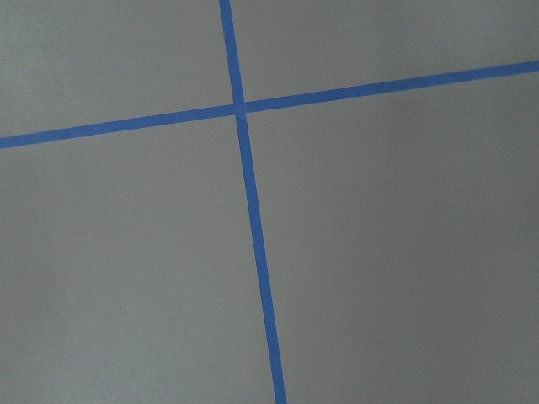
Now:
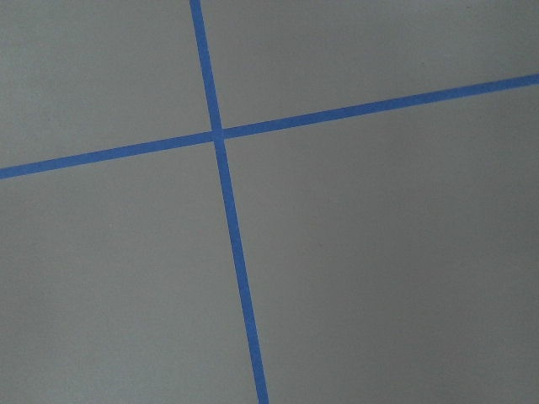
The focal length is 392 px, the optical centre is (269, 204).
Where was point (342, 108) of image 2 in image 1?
[370, 85]
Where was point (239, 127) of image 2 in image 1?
[262, 101]
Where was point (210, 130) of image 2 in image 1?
[231, 103]
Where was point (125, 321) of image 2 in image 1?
[137, 298]
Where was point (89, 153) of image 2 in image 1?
[104, 123]
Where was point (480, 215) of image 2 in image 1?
[509, 201]
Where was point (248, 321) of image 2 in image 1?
[264, 303]
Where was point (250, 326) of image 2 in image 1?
[267, 308]
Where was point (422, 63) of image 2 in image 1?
[456, 40]
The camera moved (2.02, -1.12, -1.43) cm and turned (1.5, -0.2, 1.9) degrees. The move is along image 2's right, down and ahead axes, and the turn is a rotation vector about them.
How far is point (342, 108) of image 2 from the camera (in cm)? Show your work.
Same point in image 1: (370, 85)
Lens distortion: small
With the camera's turn undone = (370, 85) rotated by (-1.5, 0.2, -1.9) degrees = (367, 93)
Disparity in x = 367 - 342 = 25 px
Pixels from centre = 367 - 269 = 98 px
Depth = (focal length * move right - pixels from centre * move ahead) / disparity = (392 * 2.02 - 98 * (-1.43)) / 25 = (791.84 - (-140.14)) / 25 = 931.98 / 25 = 37.3 cm
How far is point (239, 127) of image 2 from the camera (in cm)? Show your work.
Same point in image 1: (262, 101)
Lens distortion: small
With the camera's turn undone = (262, 101) rotated by (-1.5, 0.2, -1.9) degrees = (260, 112)
Disparity in x = 260 - 239 = 21 px
Pixels from centre = 260 - 269 = -9 px
Depth = (focal length * move right - pixels from centre * move ahead) / disparity = (392 * 2.02 - (-9) * (-1.43)) / 21 = (791.84 - 12.87) / 21 = 778.97 / 21 = 37.1 cm
